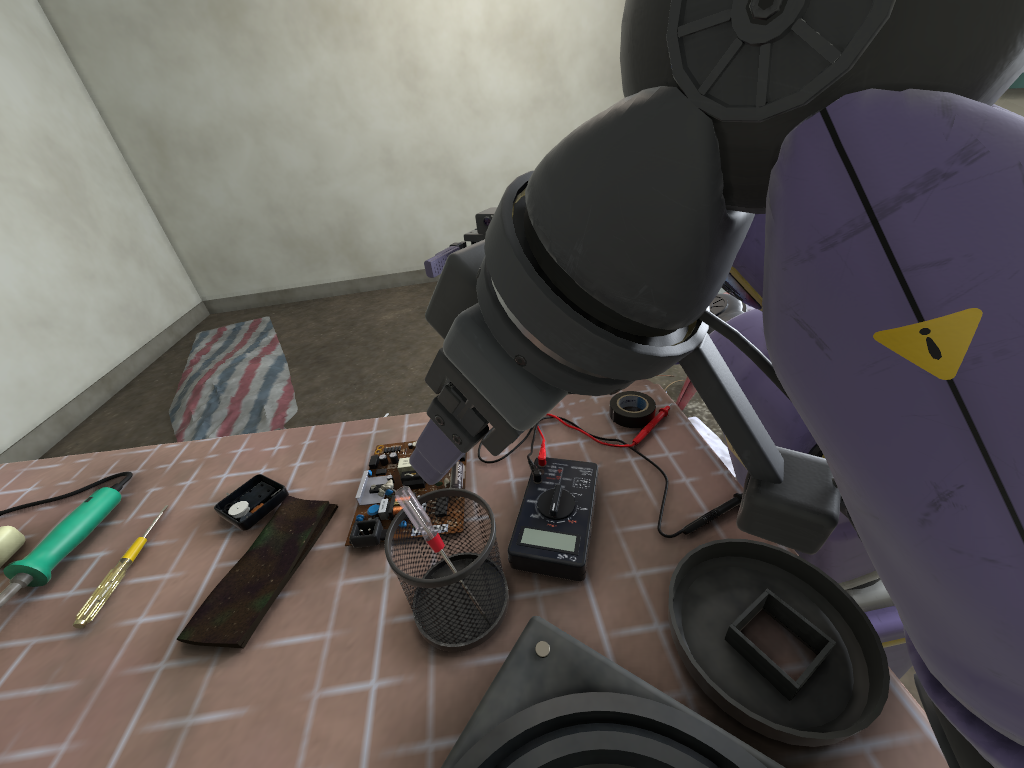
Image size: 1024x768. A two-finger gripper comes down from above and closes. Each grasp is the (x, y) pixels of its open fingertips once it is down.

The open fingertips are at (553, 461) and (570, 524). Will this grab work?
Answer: No

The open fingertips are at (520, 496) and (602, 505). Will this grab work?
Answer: Yes

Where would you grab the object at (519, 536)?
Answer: [[515, 503], [603, 514]]

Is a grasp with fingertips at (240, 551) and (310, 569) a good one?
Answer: Yes

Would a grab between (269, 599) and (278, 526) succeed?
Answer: No

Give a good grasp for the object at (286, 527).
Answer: [[235, 559], [306, 569]]

